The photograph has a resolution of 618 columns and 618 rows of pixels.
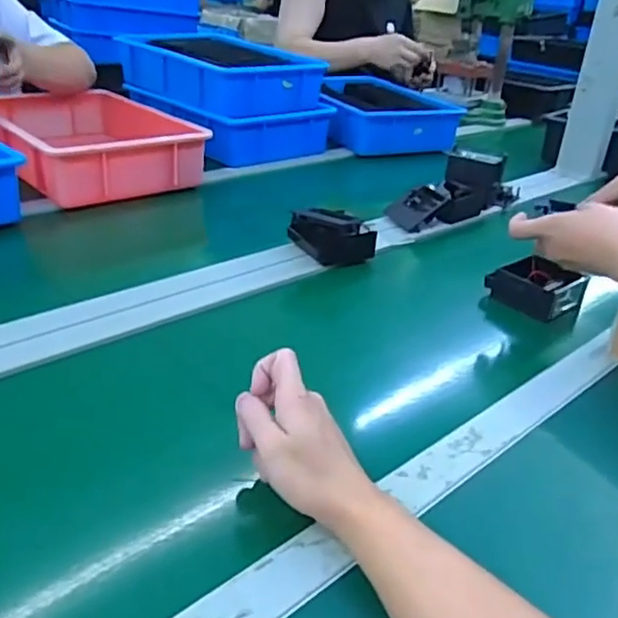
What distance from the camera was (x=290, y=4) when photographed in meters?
1.91

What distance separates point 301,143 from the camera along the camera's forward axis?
126.8 centimetres

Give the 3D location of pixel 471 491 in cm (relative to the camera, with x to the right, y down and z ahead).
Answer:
(12.3, 13.9, 47.1)

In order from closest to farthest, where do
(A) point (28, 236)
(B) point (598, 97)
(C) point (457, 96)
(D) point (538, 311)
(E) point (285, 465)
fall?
1. (E) point (285, 465)
2. (D) point (538, 311)
3. (A) point (28, 236)
4. (B) point (598, 97)
5. (C) point (457, 96)

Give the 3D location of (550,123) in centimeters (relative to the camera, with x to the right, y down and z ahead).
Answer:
(53.7, -41.2, 138.0)

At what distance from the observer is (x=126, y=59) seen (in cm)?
135.1

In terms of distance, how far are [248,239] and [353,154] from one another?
1.077 ft

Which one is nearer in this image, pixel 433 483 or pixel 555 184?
pixel 433 483

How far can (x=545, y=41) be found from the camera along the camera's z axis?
2254 millimetres

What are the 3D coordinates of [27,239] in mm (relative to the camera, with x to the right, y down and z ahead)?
(-405, -100, 893)

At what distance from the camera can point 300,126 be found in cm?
124.9

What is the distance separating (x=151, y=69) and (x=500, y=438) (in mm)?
1104

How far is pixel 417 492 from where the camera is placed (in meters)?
0.47

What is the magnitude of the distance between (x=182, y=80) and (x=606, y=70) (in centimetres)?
83.6

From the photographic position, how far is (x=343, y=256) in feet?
2.75

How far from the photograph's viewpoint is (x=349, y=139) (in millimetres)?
1346

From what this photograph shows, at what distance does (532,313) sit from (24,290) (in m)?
0.70

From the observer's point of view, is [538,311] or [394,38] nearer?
[538,311]

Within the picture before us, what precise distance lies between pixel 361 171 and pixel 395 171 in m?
0.08

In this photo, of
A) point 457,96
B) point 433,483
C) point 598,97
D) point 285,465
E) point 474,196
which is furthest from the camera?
point 457,96

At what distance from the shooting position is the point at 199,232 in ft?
3.64

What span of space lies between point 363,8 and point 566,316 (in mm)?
1540

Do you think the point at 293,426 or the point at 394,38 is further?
the point at 394,38
